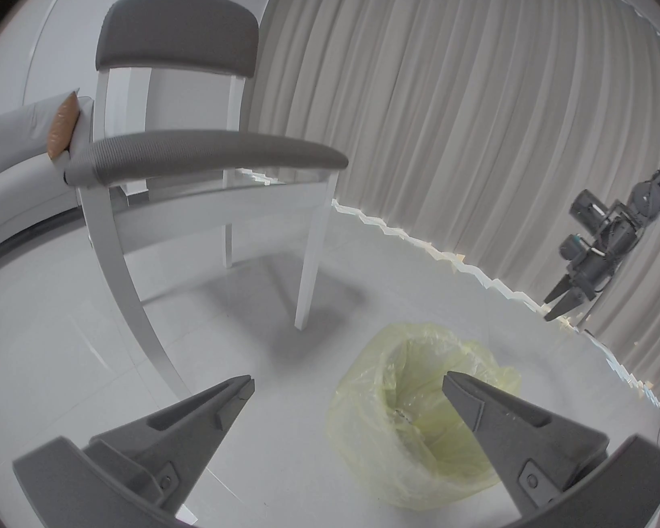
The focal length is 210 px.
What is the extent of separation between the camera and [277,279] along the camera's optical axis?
0.72m

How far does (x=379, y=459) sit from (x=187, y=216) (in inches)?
12.48

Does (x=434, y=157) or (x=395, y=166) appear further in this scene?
(x=395, y=166)

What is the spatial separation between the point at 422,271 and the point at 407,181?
610 millimetres

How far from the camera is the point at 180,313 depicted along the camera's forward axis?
50.1cm

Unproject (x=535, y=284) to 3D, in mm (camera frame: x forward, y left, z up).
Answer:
(983, -1321, -117)

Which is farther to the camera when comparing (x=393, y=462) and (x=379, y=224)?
(x=379, y=224)

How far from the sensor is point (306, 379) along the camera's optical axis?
439 mm

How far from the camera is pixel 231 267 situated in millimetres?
719

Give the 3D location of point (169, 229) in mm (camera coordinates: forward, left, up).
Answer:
(177, 158, 36)

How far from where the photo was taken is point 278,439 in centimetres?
31.4

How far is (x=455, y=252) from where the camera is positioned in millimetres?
1281

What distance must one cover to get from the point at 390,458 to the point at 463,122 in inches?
58.54

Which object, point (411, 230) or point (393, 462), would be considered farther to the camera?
point (411, 230)

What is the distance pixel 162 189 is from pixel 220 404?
0.18m

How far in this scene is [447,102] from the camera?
38.92 inches

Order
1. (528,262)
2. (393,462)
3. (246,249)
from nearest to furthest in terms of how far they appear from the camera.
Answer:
(393,462), (246,249), (528,262)

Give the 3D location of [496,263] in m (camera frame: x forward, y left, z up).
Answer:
(1.097, -1.052, 0.013)

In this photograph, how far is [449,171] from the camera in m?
1.11

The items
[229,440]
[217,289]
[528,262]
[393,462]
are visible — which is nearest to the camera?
[393,462]

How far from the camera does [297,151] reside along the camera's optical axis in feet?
0.80

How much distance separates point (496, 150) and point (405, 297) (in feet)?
3.50

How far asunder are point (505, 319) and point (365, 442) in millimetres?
1056
